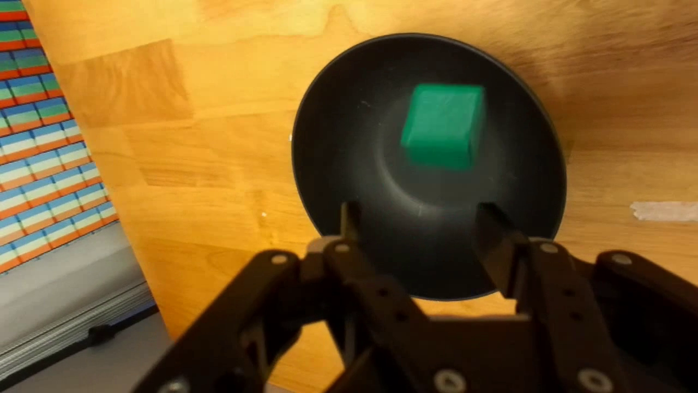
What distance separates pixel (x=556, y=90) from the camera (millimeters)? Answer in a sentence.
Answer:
The distance from the camera to pixel (x=556, y=90) is 242 mm.
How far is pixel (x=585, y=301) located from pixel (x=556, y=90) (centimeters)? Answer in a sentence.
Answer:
Measured point to point, pixel (x=585, y=301) and pixel (x=556, y=90) are 18.7 cm apart.
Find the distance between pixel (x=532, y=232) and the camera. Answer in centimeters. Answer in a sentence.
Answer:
The depth of pixel (x=532, y=232) is 23.2 cm.
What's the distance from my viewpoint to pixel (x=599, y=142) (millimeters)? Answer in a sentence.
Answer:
The range from the camera to pixel (x=599, y=142) is 243 mm.
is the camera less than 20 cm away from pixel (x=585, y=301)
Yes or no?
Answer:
Yes
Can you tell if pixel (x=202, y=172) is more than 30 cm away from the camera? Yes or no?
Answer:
Yes
